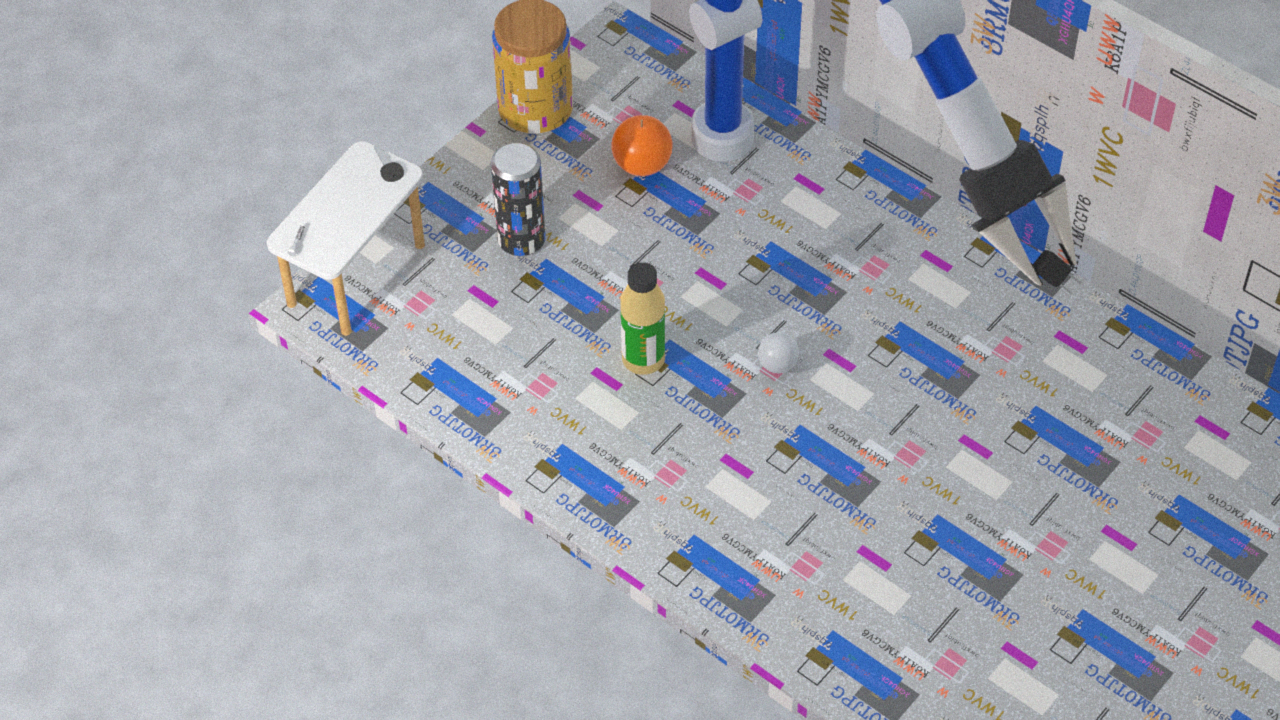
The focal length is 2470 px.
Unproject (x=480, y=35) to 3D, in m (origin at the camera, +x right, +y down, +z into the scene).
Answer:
(-0.252, -0.513, 3.911)

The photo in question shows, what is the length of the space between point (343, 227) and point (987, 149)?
727 millimetres

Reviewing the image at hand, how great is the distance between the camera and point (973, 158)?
2.22 m

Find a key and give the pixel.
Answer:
(389, 167)

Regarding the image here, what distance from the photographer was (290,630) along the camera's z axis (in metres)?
3.26

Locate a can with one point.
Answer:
(518, 199)

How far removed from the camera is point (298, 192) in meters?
3.72

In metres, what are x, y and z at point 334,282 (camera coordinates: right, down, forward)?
(-0.318, -0.081, 2.573)

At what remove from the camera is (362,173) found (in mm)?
2631

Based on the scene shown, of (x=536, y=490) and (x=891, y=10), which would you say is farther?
(x=536, y=490)

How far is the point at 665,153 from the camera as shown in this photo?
8.995ft

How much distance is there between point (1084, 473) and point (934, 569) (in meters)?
0.20

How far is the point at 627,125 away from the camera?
2.74 metres

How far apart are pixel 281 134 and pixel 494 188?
1.23 meters

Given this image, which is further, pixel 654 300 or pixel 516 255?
pixel 516 255

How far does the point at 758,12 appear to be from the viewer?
263.3 cm

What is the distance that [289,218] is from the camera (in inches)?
102.13

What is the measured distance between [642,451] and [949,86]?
0.56 meters

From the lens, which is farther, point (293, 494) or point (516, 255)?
point (293, 494)
